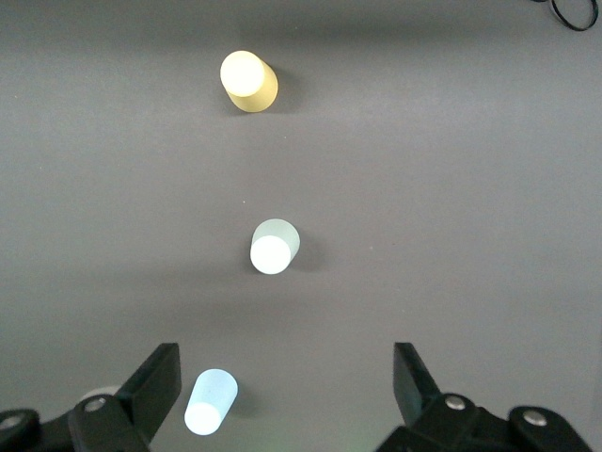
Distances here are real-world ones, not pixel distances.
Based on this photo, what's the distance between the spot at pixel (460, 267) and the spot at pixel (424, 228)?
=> 3.6in
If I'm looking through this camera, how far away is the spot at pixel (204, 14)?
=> 21.0in
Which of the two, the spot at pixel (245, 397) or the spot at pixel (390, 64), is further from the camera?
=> the spot at pixel (245, 397)
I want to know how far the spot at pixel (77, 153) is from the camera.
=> 22.7in
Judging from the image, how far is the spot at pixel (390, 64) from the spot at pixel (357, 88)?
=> 2.3in
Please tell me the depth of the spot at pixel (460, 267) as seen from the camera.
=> 23.4in
